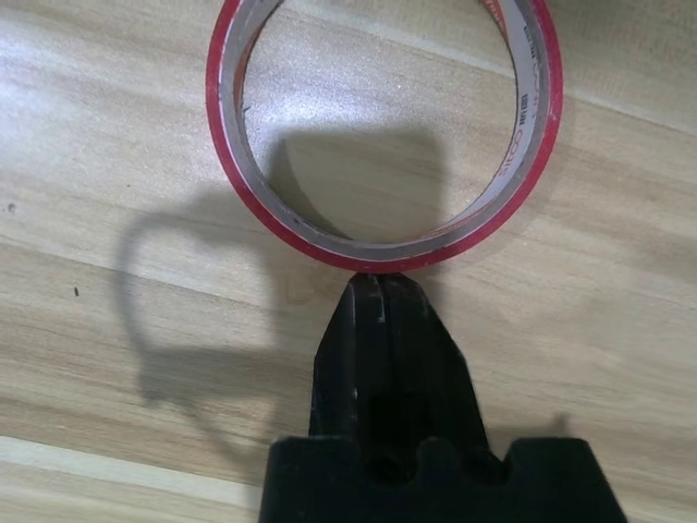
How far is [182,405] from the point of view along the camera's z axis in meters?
0.12

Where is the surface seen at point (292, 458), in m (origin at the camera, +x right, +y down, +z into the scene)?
(-0.007, 0.028, 0.062)

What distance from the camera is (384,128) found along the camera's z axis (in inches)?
4.46

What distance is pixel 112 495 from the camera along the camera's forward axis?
0.415 ft

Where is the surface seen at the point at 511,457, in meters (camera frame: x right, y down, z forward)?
(0.025, 0.029, 0.063)

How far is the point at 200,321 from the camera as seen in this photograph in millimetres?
120

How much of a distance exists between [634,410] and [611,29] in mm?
106

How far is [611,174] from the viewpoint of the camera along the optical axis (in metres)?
0.12

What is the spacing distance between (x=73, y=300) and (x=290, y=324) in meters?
0.06

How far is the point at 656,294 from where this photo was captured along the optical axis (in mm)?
121

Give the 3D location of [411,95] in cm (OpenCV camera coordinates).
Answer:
(1.8, -4.4, 11.2)

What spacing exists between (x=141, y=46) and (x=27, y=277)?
69 mm

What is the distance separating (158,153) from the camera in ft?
0.37

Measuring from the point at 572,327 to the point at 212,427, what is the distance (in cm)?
10.7

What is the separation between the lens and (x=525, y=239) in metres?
0.12

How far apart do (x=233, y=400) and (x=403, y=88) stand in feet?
0.32

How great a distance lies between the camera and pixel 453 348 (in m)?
0.09
